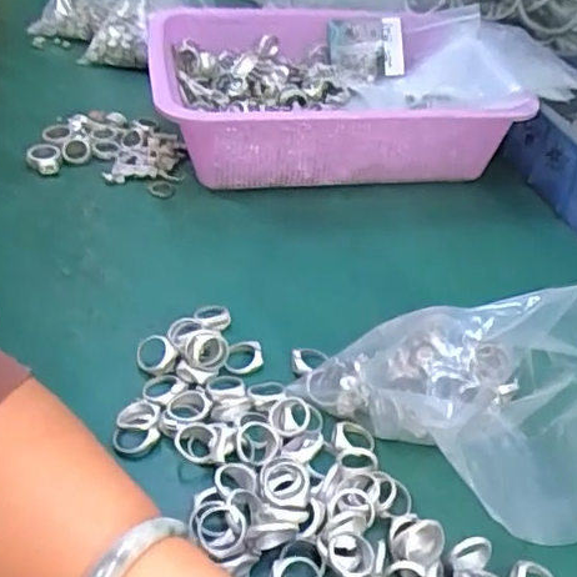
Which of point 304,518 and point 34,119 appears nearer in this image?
point 304,518

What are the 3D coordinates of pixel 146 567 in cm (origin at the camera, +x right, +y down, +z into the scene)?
(-5.1, 10.0, 25.2)

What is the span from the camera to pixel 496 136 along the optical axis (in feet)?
1.821

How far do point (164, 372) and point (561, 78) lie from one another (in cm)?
42.7

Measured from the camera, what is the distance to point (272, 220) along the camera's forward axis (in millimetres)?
541

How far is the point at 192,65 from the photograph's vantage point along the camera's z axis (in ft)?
2.019

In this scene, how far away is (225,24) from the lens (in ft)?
2.104

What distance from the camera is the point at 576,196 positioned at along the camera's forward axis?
550 millimetres

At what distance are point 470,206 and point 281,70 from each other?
0.699 ft

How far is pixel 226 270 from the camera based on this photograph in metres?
0.495

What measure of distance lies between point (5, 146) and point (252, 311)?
10.77 inches

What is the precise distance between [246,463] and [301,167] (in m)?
0.264

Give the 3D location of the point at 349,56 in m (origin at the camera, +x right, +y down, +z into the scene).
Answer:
(0.059, -0.224, 0.676)

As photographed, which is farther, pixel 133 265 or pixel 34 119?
pixel 34 119

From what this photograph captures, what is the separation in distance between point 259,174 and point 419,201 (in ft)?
0.445

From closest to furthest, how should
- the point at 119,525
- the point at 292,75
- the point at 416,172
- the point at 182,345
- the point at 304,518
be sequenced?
the point at 119,525 < the point at 304,518 < the point at 182,345 < the point at 416,172 < the point at 292,75

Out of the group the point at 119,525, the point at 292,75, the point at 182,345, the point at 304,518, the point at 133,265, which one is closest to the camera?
the point at 119,525

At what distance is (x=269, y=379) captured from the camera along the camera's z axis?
0.413m

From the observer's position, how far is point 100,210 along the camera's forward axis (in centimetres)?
53.8

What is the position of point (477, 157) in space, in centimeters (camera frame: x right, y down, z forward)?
(16.1, -11.1, 58.3)

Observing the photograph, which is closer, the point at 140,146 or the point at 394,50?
the point at 140,146

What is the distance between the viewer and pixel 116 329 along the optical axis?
435mm

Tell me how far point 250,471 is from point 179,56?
0.400 meters
